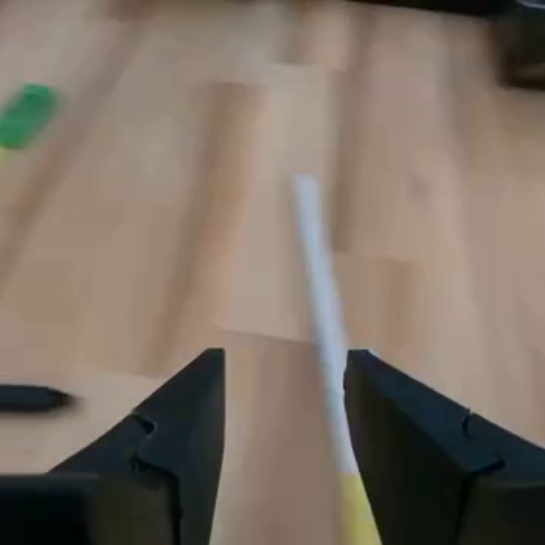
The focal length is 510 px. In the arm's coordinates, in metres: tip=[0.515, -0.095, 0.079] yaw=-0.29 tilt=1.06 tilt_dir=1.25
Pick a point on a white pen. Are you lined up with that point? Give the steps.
White pen: at (315, 288)
Spot straight below the gripper: (261, 487)
Offset right in the picture ≈ 0.024 m
Offset up in the picture ≈ 0.080 m
Picture right, in the arm's axes = (cos(yaw), sin(yaw)) = (cos(-0.29), sin(-0.29)) = (0.958, -0.286)
Picture up, in the arm's axes = (-sin(yaw), cos(yaw)) = (0.286, 0.958)
Move = offset right · picture right + offset up · picture up = 0.024 · (0.958, -0.286) + 0.080 · (0.286, 0.958) = (0.046, 0.070) m
Goal = tip + move = (0.515, -0.095) + (0.046, 0.070) = (0.561, -0.025) m
Distance to move = √(0.046² + 0.070²) = 0.084 m
Lined up (within 0.02 m)? 0.084 ≥ 0.02, so no
